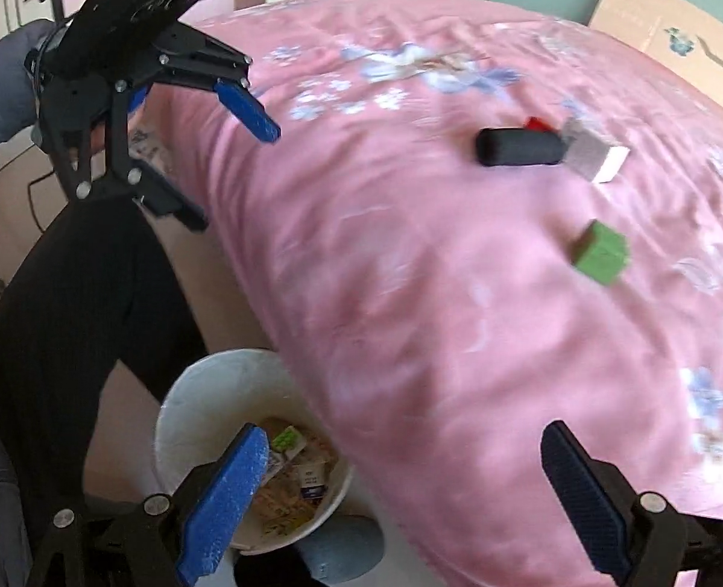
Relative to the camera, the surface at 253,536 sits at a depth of three hundred sixty-one millimetres.
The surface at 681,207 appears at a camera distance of two hundred ninety millimetres.
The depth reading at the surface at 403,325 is two hundred millimetres.
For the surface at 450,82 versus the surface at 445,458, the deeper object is the surface at 450,82.
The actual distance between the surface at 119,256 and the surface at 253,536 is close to three hundred seventy millimetres.
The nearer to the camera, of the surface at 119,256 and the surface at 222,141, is the surface at 222,141.
